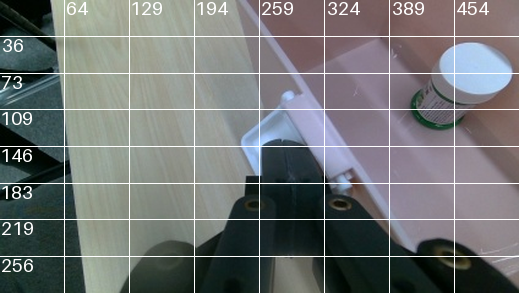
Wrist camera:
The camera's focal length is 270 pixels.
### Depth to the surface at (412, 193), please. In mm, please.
193 millimetres

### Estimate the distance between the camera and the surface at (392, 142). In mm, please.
209 millimetres

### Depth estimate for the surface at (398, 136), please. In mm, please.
210 millimetres

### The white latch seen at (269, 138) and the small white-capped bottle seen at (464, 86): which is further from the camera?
the small white-capped bottle

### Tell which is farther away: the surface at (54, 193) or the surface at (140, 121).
the surface at (54, 193)

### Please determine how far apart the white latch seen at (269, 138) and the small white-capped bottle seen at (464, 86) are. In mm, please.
140 millimetres

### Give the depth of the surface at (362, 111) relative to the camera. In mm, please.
222 millimetres

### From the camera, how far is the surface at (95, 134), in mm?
254 millimetres

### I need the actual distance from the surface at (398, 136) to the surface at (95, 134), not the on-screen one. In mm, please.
270 millimetres

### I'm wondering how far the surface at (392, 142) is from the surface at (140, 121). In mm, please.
223 millimetres

